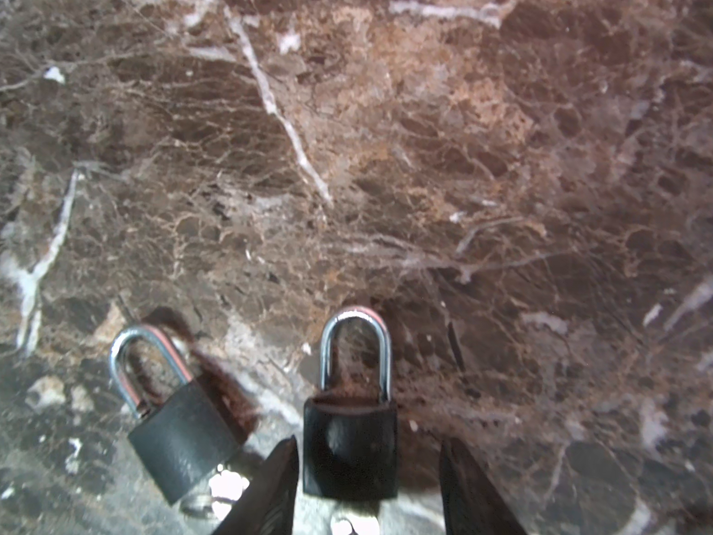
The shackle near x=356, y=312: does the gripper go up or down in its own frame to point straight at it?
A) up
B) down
A)
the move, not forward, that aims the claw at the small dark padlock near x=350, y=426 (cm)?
0.4 cm to the left / 0.5 cm up
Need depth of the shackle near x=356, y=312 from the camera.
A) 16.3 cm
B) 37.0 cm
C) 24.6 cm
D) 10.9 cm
D)
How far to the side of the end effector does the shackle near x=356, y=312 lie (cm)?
0.2 cm to the left
